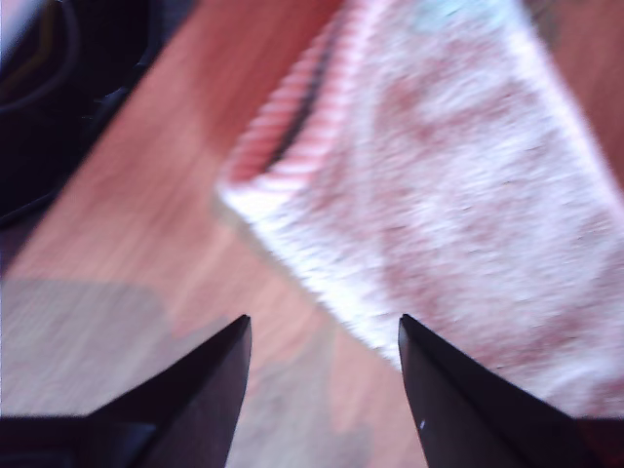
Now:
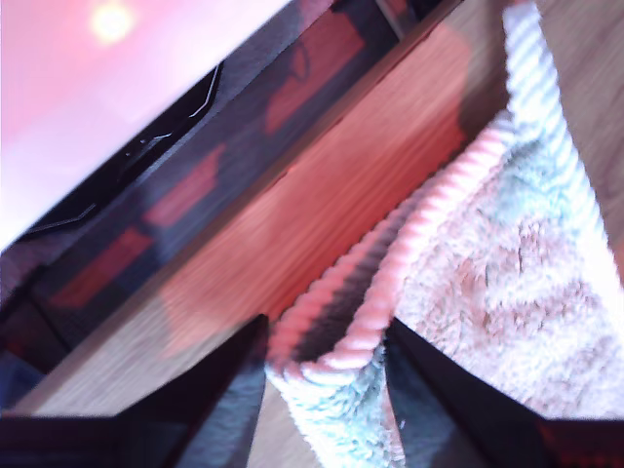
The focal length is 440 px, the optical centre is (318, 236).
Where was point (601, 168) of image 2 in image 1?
out of view
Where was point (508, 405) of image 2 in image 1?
on the gripper
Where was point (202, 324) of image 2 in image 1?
[156, 160]
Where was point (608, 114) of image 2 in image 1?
out of view
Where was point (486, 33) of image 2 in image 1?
out of view
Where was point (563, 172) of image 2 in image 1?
out of view
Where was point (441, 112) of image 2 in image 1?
out of view
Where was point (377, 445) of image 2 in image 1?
[345, 246]
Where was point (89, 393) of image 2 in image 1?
[64, 232]
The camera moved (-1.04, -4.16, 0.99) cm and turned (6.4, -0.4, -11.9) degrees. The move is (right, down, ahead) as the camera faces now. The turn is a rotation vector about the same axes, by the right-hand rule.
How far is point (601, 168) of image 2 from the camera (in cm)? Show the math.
Match in image 1: out of view, so can't triangulate
Depth ≈ 19.1 cm
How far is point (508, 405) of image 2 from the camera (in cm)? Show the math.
Match in image 1: it moves with the camera, so can't triangulate
Depth ≈ 8.2 cm
